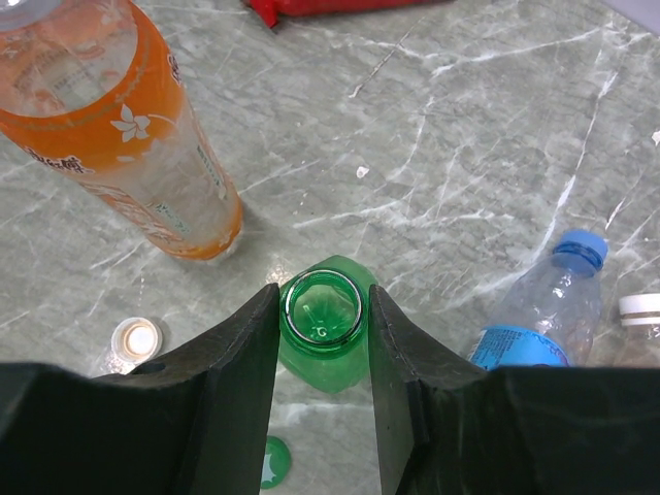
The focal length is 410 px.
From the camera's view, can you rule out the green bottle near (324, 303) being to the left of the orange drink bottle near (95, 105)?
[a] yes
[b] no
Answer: a
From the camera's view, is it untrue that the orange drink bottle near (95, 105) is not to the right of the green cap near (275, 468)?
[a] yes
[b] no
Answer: b
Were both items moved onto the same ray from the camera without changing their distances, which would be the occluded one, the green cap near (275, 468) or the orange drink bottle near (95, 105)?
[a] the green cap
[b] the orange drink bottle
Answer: a
